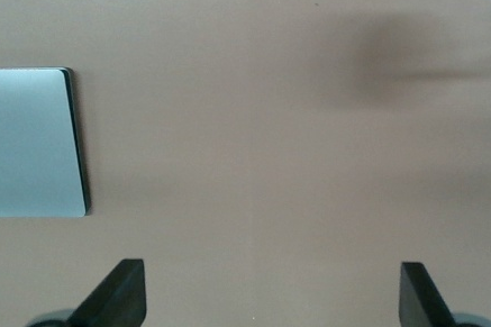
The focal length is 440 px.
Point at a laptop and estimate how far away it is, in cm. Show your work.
Location: (11, 144)
Endpoints: (15, 69), (15, 216)
Size in pixels = 216 - 69 = 147 px
Physical size: about 21.1 cm
Distance = focal length * physical size / size in pixels = 440 * 21.1 / 147 = 63.2 cm
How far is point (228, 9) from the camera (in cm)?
55.7
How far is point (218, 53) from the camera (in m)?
0.569
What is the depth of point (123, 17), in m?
0.563
